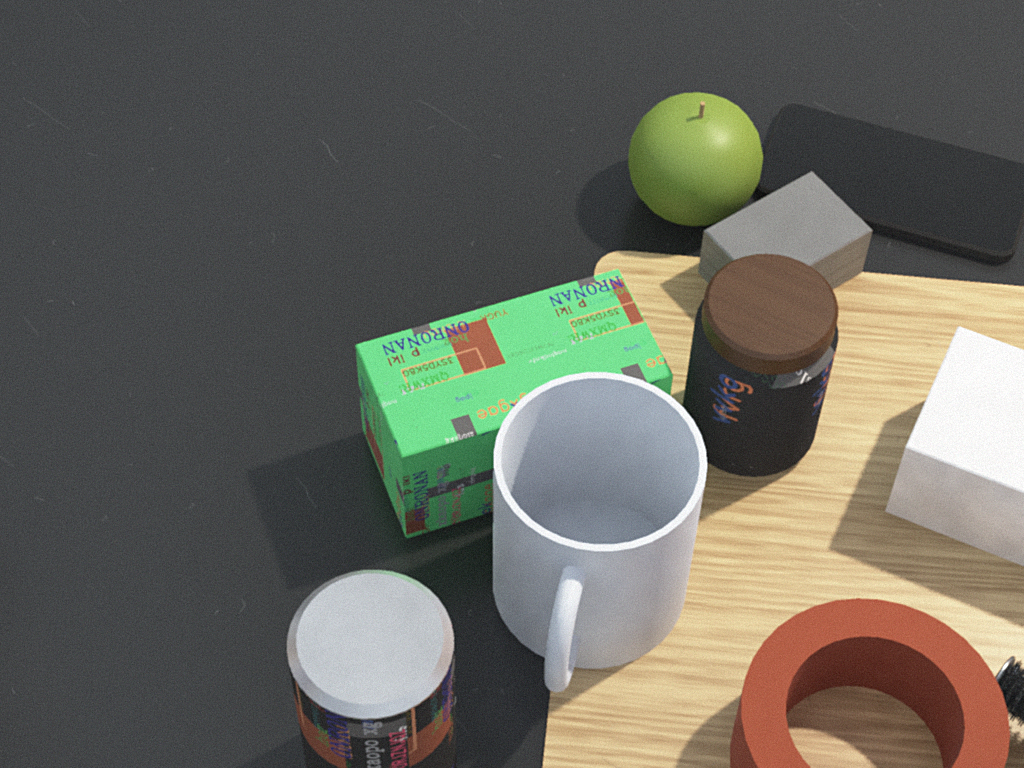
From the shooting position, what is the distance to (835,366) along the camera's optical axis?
101.0 centimetres

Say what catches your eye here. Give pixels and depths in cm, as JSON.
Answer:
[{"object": "box", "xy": [477, 381], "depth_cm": 91.3}, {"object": "can", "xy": [374, 674], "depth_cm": 77.2}]

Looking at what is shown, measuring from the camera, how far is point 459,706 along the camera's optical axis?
899mm

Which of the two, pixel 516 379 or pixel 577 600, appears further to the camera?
pixel 516 379

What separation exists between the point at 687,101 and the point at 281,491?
292 mm

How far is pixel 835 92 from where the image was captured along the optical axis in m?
1.12

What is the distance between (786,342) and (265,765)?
0.983ft

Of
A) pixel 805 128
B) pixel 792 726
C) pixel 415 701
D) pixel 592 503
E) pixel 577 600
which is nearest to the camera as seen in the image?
pixel 415 701

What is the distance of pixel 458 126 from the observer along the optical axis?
3.619 ft

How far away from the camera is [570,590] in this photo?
82.7 cm

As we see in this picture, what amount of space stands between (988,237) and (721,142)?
15.6 cm

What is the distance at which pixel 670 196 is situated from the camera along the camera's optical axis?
102.5 centimetres

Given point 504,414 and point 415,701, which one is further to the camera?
point 504,414

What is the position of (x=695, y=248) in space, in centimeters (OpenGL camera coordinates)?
(9.8, 7.2, -105.5)

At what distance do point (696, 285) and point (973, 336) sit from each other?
0.16 m

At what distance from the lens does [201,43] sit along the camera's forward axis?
1.14m

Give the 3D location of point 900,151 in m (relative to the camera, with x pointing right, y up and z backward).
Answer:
(0.212, 0.127, -1.085)

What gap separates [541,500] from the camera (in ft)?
3.10
